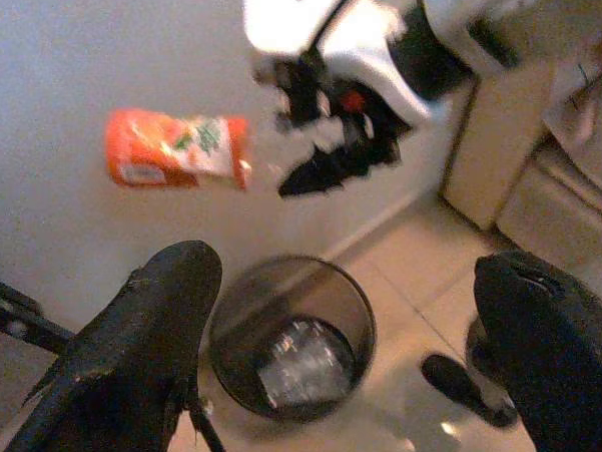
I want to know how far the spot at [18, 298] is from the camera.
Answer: Approximately 43.0 centimetres
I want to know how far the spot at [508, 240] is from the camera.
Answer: Approximately 92.5 centimetres
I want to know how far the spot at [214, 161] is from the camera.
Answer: Approximately 29.2 centimetres
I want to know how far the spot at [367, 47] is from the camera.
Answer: Approximately 18.4 centimetres
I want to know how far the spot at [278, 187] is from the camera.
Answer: Approximately 28.6 centimetres
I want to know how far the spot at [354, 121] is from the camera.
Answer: Approximately 22.6 centimetres
